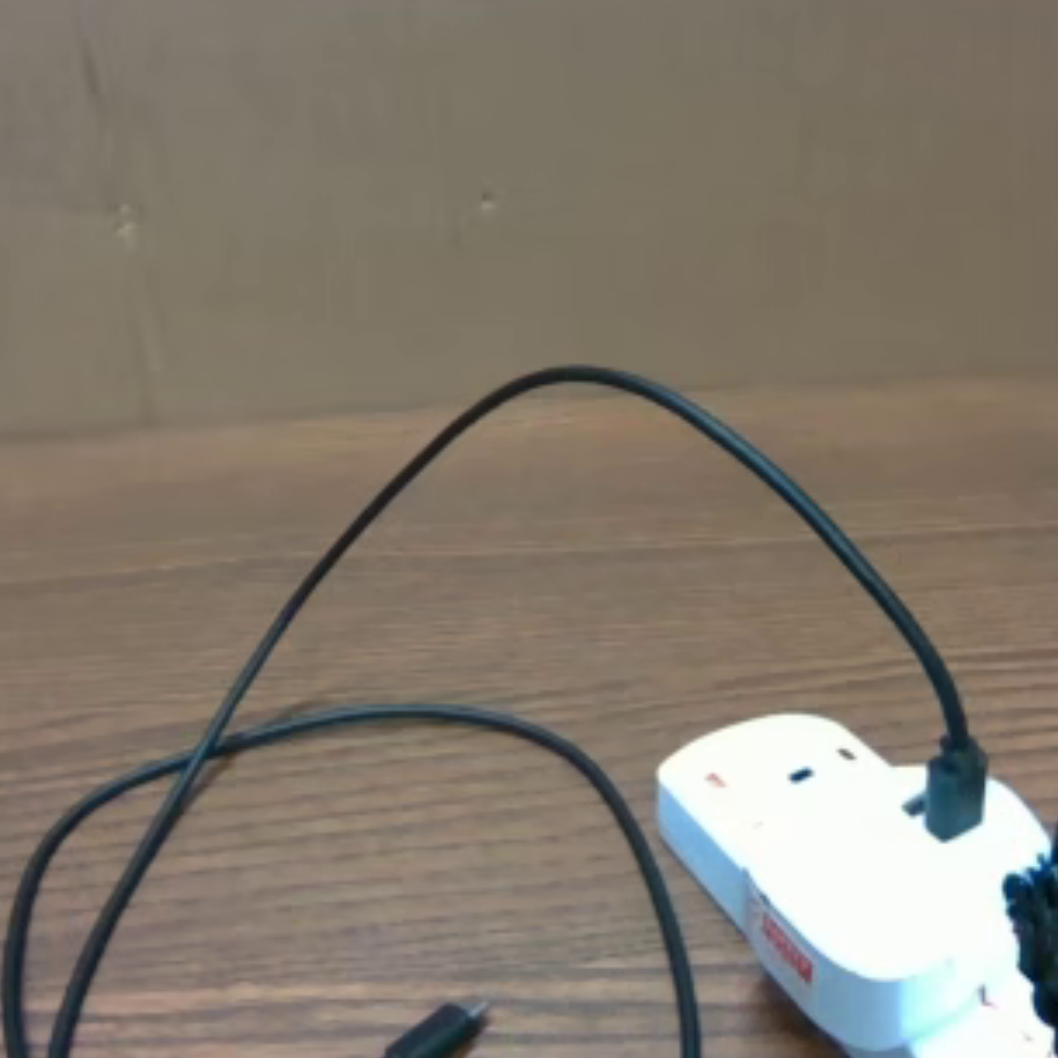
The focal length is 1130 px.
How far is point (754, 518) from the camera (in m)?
0.495
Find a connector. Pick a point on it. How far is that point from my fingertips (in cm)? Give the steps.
Where the fingertips would meet: pixel (502, 848), depth ≈ 9.5 cm
Connector: pixel (955, 768), depth ≈ 25.4 cm
Ahead = object depth - fingertip depth = 25.4 - 9.5 = 15.9 cm
Right of the fingertips ≈ 10.3 cm
Down from the fingertips ≈ 4.1 cm
Straight-line distance = √(ahead² + right² + down²) = √(15.9² + 10.3² + 4.1²) = 19.4 cm
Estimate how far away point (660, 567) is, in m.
0.465
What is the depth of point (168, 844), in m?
0.344
